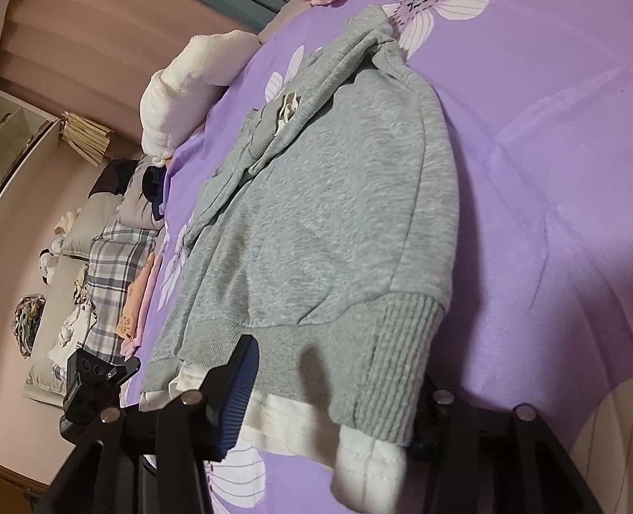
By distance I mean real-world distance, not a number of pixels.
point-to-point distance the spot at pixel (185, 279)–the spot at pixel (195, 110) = 505 mm
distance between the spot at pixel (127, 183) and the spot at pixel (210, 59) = 1171 mm
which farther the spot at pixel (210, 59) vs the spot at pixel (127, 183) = the spot at pixel (127, 183)
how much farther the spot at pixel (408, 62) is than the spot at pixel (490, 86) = 68 mm
